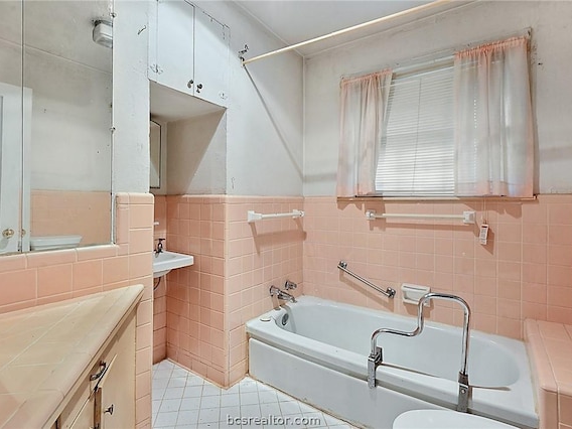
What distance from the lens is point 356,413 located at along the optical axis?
5.78 ft

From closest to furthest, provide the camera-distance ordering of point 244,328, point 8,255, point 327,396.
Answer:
point 8,255, point 327,396, point 244,328

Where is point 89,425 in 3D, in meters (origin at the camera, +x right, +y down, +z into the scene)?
(-0.60, 0.64, 0.90)

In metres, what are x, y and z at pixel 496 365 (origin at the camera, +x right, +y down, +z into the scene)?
(1.27, 0.91, 1.90)

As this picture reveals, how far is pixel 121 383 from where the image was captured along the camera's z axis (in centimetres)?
128

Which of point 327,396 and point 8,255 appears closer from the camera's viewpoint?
point 8,255

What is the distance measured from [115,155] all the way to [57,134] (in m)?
0.24

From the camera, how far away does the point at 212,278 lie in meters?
2.12

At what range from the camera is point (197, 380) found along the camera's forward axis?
2169 mm

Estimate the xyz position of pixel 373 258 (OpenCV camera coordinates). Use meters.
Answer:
(0.71, 0.36, 2.52)

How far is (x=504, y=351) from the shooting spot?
189cm

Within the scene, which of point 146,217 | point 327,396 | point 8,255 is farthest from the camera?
point 327,396

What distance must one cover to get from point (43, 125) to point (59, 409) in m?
1.16

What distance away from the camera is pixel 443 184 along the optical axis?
224 centimetres

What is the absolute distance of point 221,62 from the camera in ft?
6.67

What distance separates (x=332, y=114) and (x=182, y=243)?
168cm

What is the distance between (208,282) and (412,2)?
2.38m

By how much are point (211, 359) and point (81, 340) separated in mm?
1449

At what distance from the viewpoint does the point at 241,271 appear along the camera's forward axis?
217 cm

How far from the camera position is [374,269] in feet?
8.25

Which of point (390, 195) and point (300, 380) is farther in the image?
point (390, 195)

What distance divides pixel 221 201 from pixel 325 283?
4.15ft

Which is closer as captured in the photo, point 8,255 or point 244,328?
point 8,255
